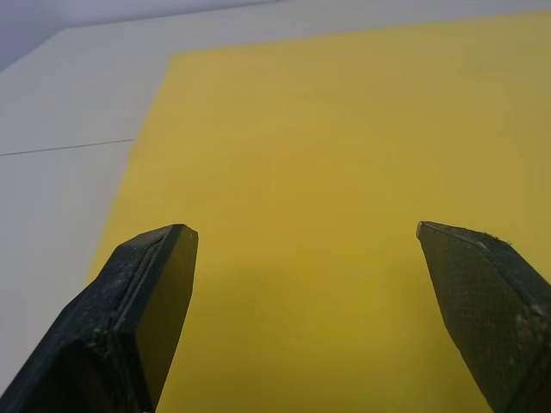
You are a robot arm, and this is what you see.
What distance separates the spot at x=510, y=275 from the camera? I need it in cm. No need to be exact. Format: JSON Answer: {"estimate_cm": 6}
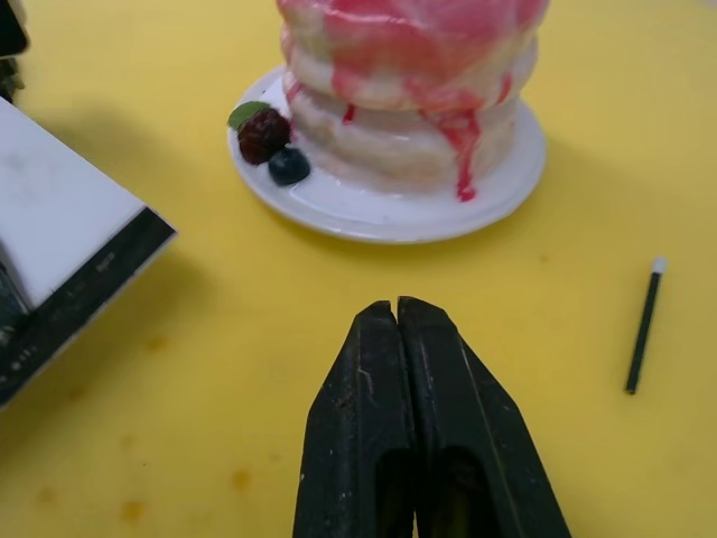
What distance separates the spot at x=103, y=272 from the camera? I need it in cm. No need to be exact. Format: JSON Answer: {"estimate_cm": 11}
